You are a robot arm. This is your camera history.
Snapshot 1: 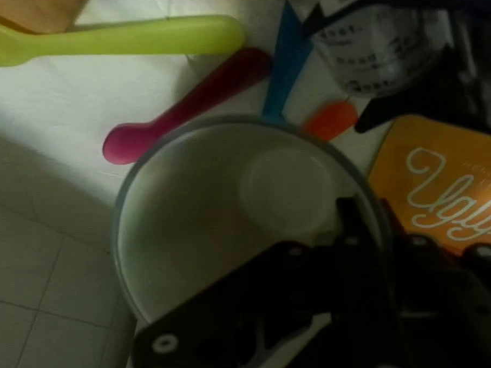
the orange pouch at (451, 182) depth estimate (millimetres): 257
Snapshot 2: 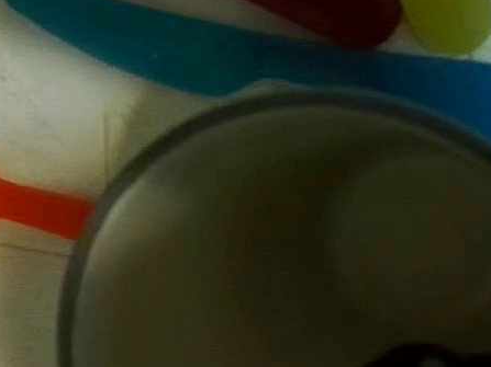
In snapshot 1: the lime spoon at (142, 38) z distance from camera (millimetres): 201
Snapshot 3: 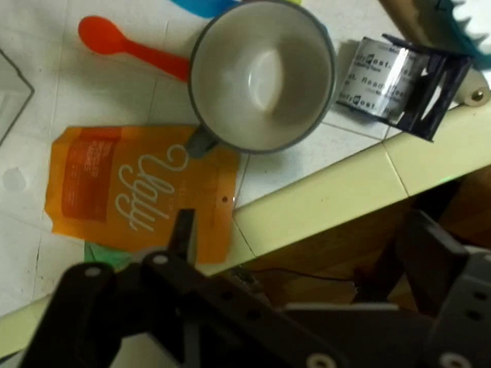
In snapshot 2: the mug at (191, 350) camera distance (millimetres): 186
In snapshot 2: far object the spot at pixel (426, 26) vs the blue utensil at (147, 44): blue utensil at (147, 44)
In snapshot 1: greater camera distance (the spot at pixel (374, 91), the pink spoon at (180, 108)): pink spoon at (180, 108)
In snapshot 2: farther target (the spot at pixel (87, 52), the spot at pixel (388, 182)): spot at pixel (87, 52)
